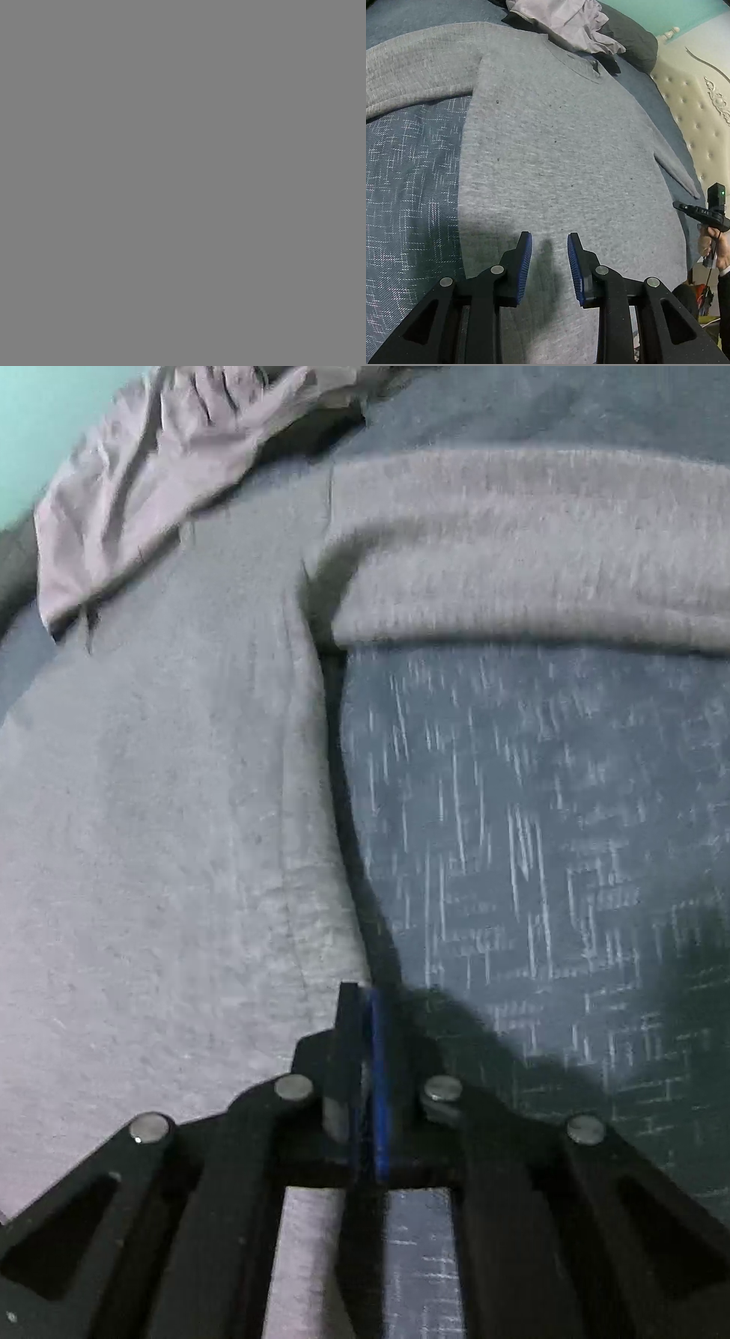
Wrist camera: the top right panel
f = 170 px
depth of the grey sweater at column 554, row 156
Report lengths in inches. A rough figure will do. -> 8 inches.
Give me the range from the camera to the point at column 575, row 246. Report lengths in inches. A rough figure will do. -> 4 inches.
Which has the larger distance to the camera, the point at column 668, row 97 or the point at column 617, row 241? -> The point at column 668, row 97.
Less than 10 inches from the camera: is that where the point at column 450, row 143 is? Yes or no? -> Yes.
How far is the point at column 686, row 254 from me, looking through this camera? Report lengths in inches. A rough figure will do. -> 15 inches.
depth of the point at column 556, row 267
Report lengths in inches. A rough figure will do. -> 6 inches.
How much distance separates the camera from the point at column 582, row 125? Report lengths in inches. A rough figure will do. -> 10 inches.
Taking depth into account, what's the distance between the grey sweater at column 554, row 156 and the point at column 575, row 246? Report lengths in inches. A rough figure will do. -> 5 inches.
